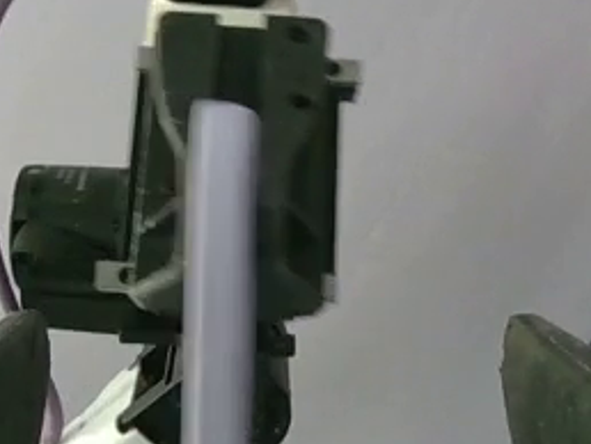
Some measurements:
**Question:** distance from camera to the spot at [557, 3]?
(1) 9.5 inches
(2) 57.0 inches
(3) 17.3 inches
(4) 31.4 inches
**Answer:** (4) 31.4 inches

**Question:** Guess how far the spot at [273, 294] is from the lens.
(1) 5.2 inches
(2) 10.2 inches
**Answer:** (2) 10.2 inches

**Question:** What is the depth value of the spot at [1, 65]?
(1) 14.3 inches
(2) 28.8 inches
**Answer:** (2) 28.8 inches

